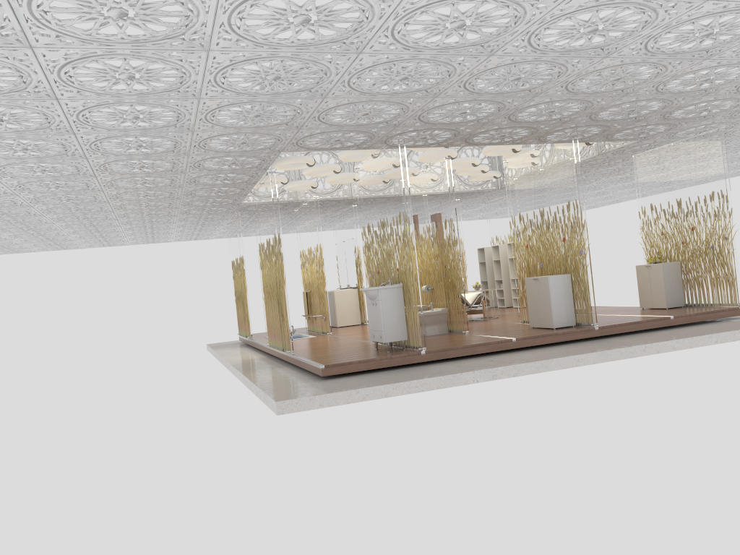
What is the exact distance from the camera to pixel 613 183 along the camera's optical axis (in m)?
16.3

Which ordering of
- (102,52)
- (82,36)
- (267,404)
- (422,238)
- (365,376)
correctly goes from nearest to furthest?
(82,36)
(102,52)
(267,404)
(365,376)
(422,238)

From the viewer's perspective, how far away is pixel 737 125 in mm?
10216

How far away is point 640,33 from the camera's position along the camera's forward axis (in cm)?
556

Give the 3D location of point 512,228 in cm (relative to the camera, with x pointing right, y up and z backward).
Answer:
(226, 77, -1014)

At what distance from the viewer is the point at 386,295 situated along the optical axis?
7.96 meters

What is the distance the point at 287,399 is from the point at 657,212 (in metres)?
7.38

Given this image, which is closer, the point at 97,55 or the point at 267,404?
the point at 97,55

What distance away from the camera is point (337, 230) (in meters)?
15.2

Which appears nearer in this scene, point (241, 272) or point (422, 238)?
point (422, 238)

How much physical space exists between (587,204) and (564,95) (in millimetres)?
14946

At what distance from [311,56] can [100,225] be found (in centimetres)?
1077

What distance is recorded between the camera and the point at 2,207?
1088cm

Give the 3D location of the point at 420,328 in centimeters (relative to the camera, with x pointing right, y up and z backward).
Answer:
(62, -62, -776)

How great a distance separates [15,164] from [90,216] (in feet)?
16.7

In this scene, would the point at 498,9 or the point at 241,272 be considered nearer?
the point at 498,9

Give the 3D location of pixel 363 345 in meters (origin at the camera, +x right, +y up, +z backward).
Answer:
(-0.10, -0.98, -9.28)

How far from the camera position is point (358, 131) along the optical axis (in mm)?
8082

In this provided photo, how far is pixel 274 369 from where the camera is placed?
8.79m

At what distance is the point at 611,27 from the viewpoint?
534 centimetres

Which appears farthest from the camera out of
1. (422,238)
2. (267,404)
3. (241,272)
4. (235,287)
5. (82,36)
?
(235,287)

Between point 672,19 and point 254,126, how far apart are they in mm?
4334

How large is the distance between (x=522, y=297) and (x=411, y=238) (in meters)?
3.13
